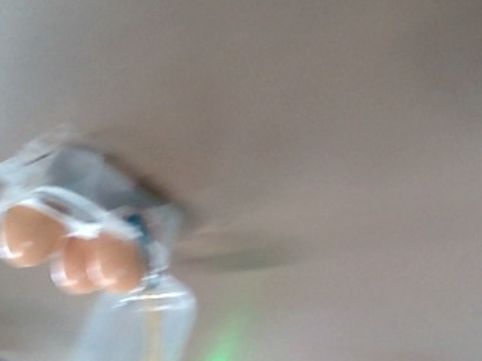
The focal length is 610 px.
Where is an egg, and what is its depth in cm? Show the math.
Pixel: (29, 234)
Edge pixels: (0, 221), (51, 252)
Apparent size = sqrt((51 - 0)**2 + (252 - 221)**2) = 60 px
Actual size ~ 3.6 cm
Depth = focal length * actual size / apparent size = 610 * 3.6 / 60 = 36.6 cm
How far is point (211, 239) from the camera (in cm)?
42.3
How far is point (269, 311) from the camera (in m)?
0.518
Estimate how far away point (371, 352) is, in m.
0.528
